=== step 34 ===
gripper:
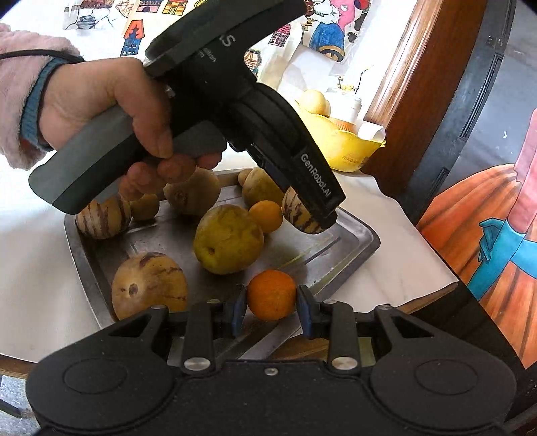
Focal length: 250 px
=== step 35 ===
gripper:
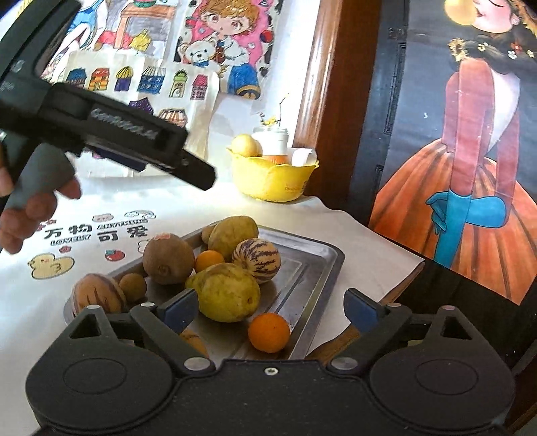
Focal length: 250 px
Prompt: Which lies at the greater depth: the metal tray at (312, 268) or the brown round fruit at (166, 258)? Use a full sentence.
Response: Measured from the camera, the farther of the metal tray at (312, 268) and the brown round fruit at (166, 258) is the metal tray.

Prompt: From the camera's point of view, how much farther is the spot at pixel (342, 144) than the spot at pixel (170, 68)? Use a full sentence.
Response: The camera's distance to the spot at pixel (342, 144) is greater than its distance to the spot at pixel (170, 68) by 27.4 cm.

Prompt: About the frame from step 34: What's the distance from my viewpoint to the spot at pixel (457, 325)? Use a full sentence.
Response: The spot at pixel (457, 325) lies at roughly 54.6 cm from the camera.

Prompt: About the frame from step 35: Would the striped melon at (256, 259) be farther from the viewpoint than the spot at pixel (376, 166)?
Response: no

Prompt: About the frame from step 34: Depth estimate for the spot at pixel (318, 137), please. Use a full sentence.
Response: The spot at pixel (318, 137) lies at roughly 46.0 cm from the camera.

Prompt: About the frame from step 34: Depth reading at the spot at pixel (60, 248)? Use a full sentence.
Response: The distance between the lens and the spot at pixel (60, 248) is 15.8 cm.

